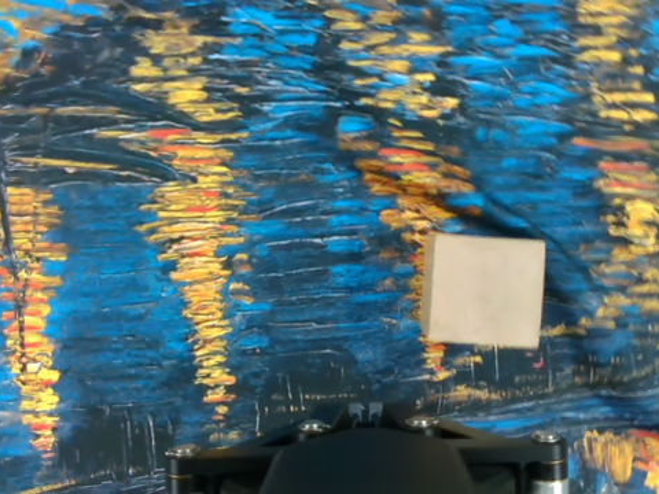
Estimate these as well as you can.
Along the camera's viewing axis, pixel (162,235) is 401 mm out.
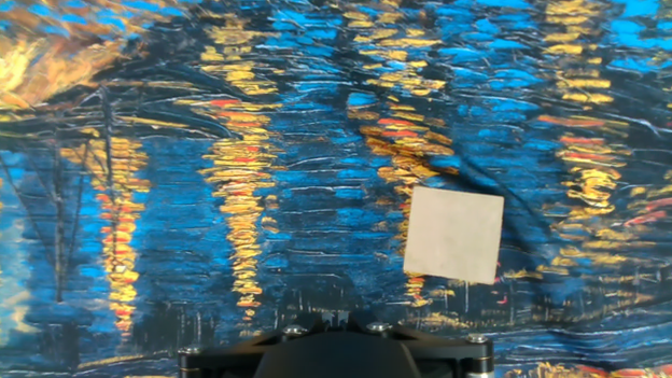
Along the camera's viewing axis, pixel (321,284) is 399 mm out.
